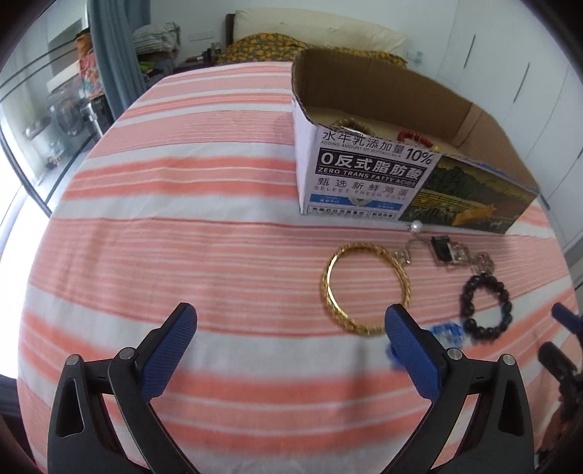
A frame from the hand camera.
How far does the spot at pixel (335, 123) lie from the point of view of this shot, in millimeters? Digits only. 244
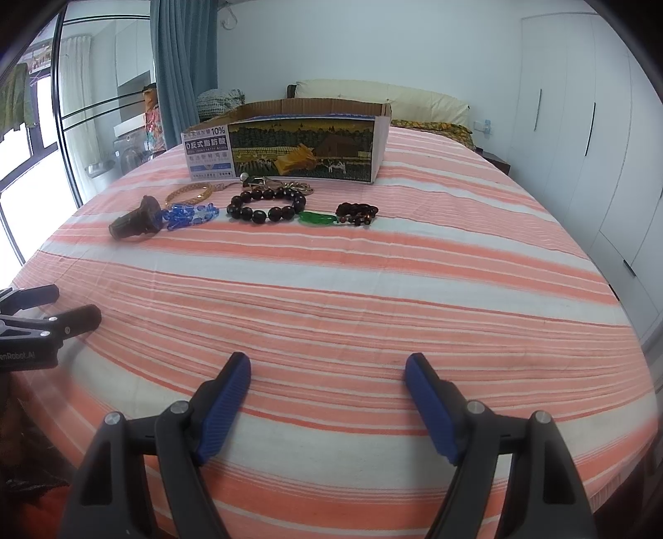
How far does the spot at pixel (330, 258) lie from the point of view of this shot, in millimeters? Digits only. 180
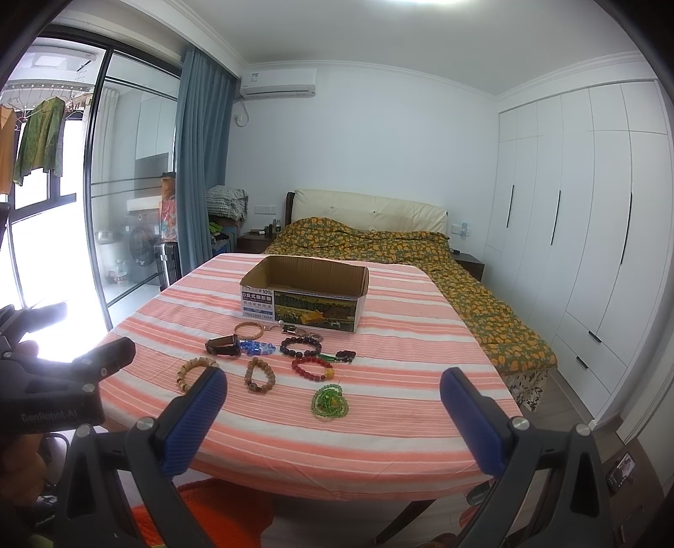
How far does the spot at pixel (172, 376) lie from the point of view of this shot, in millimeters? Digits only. 375
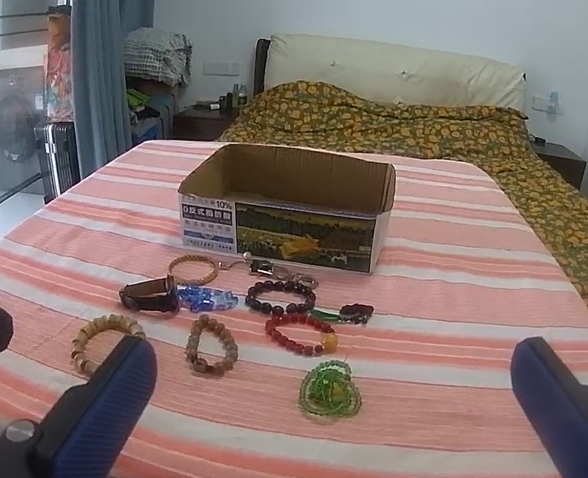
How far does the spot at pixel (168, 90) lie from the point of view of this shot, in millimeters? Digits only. 2602
